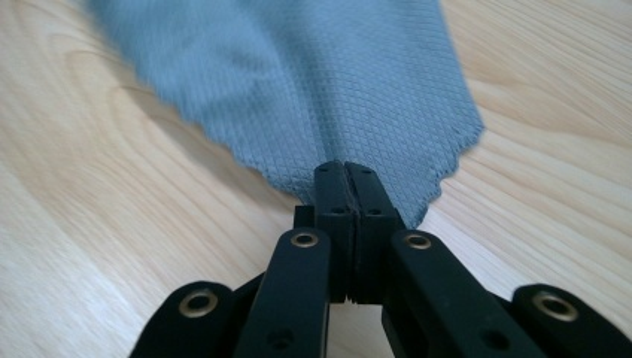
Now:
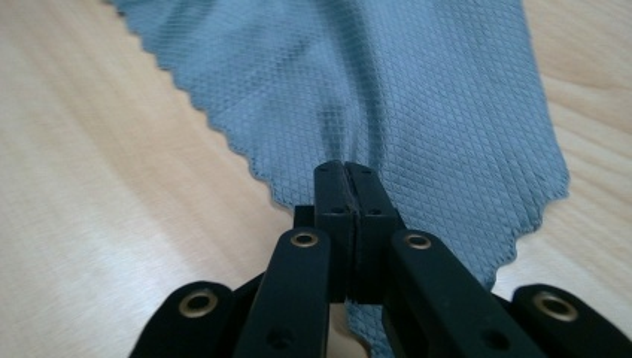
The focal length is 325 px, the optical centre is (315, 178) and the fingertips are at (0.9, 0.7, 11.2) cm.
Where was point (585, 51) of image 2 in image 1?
[490, 52]
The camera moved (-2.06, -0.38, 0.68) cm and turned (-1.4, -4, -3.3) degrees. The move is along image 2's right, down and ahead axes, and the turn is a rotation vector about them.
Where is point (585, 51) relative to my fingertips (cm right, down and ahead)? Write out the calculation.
Same point in image 1: (490, 52)
Lens distortion: small
Without the rotation = (490, 52) rotated by (1.4, 4, 3.3) degrees = (530, 49)
Parallax in x = 530 − 585 = -55 px
Pixels from centre = 530 − 315 = 215 px
Depth = (focal length × move right − pixels from centre × move ahead) ÷ parallax = (325 × (-2.06) − 215 × 0.68) ÷ (-55) = (-669.5 − 146.2) ÷ (-55) = -815.7 ÷ (-55) = 14.8 cm
Right of the camera ≈ 12.4 cm
Down from the camera ≈ -5.9 cm
From the fingertips = (right, down, depth) − fingertips = (12.4, -5.9, 14.8) − (0.9, 0.7, 11.2) = (11.5, -6.6, 3.6) cm
Is that point where the fingertips would close? no
